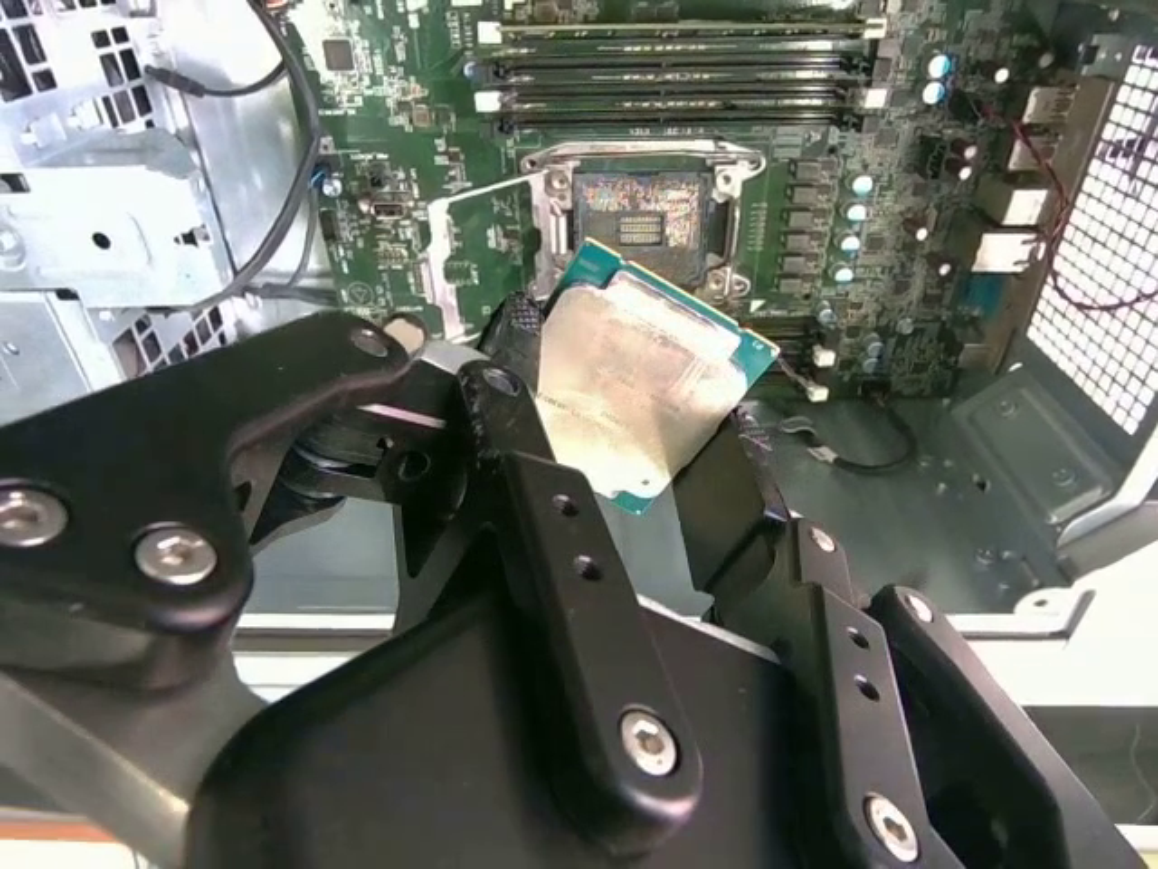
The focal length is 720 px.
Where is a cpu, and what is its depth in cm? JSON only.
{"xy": [637, 379], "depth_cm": 14.2}
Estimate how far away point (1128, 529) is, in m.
0.232
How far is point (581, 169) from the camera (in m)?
0.301
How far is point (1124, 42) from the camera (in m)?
0.243
